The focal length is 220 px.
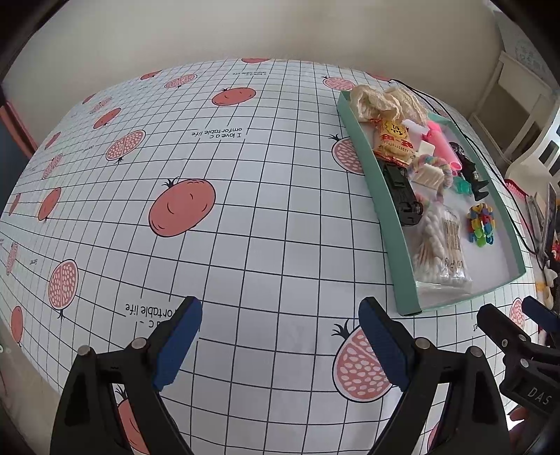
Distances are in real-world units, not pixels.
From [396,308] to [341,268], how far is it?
0.199ft

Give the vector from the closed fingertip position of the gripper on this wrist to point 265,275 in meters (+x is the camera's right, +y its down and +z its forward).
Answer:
(-0.011, -0.008, 0.036)

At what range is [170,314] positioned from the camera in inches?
5.88

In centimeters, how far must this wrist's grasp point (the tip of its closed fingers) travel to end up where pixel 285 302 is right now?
3.0

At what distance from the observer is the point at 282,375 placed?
0.14m

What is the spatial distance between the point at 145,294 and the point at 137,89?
0.50 meters

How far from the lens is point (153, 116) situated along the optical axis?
0.27 meters

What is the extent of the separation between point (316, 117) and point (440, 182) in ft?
0.60

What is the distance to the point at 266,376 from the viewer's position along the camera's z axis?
0.439 ft

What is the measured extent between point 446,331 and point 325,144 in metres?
0.24

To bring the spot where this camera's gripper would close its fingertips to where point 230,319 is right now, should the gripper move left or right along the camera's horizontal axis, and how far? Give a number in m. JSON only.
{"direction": "left", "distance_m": 0.037}

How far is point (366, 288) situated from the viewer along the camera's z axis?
163 mm

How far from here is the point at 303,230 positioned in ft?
0.60

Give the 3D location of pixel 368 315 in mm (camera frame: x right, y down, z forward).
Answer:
(43, 36, 94)

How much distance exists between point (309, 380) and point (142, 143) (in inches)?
13.37

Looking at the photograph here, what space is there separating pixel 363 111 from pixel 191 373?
0.33 meters

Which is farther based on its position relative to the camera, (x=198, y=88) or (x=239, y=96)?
(x=198, y=88)

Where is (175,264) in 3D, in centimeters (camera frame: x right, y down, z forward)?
(-8.8, 2.0, 16.7)

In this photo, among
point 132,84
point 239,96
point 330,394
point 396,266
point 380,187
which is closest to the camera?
point 330,394

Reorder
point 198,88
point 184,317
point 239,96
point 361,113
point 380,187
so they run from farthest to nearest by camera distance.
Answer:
point 198,88
point 239,96
point 361,113
point 380,187
point 184,317

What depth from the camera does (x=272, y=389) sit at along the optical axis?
0.426ft

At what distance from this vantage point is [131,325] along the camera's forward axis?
0.466ft

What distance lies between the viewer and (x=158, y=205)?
7.56 inches

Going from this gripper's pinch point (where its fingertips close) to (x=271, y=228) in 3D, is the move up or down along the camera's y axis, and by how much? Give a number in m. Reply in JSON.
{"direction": "up", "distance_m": 0.046}

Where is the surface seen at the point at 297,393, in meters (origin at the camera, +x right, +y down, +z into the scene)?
(0.013, 0.112, 0.128)

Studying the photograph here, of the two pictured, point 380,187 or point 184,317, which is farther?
point 380,187

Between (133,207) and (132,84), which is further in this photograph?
(132,84)
